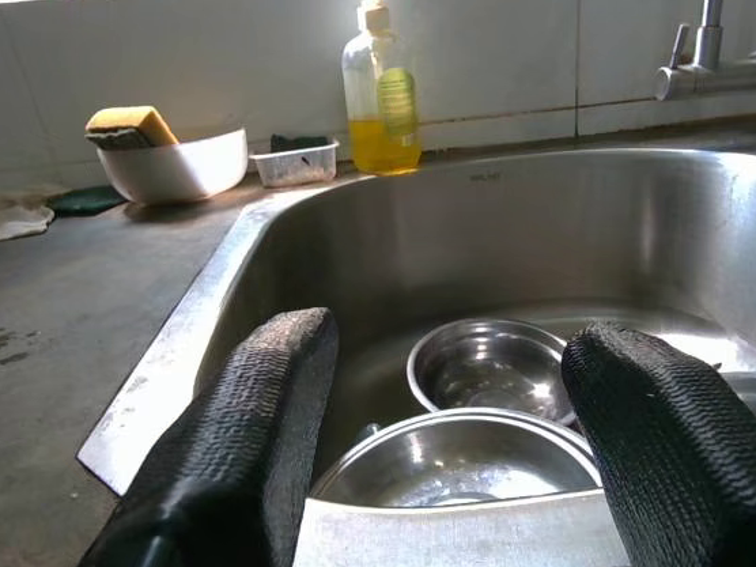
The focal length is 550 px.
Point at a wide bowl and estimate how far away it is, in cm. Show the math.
Location: (195, 170)
Edge pixels: (110, 179), (246, 161)
Size in pixels = √((246 − 110)² + (179 − 161)²) = 137 px
True size ≈ 12.0 cm
Distance from the camera = focal length × true size / size in pixels = 550 × 12.0 / 137 = 48.2 cm
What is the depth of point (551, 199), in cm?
58.0
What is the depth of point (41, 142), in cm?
57.0
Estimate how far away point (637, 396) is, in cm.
7.6
